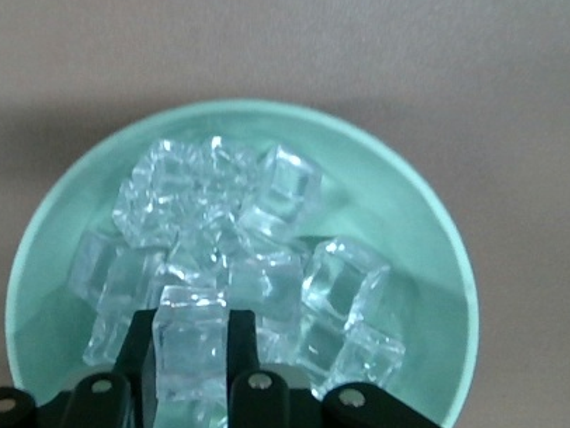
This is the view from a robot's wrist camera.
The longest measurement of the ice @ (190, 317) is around 32mm.
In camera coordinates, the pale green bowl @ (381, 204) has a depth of 174mm.
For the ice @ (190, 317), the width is 19mm.
